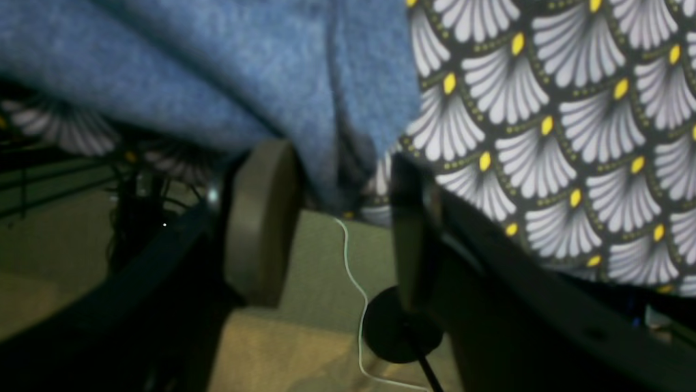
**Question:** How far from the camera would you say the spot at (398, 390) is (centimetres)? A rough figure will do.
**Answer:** About 102 cm.

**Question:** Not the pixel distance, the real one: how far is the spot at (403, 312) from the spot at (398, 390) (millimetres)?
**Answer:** About 253 mm.

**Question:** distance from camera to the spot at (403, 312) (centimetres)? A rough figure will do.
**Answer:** About 95 cm.

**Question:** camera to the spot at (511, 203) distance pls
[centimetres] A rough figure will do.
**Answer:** About 14 cm.

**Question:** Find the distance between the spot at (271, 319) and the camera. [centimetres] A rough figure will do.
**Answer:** About 93 cm.

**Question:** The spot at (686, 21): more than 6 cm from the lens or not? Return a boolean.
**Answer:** True

